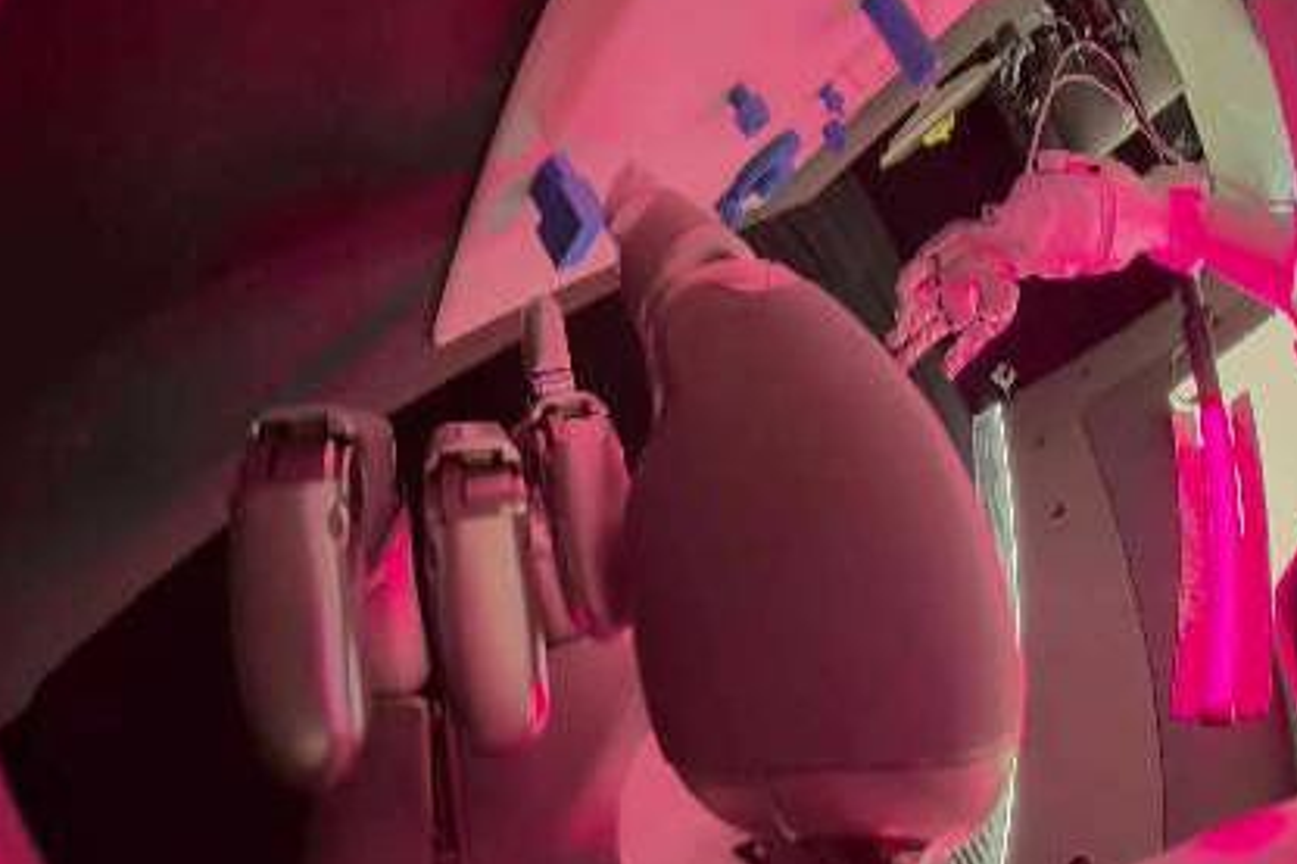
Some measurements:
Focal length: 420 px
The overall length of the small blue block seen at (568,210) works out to 2.8 cm.
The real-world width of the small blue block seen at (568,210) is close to 1.9 cm.
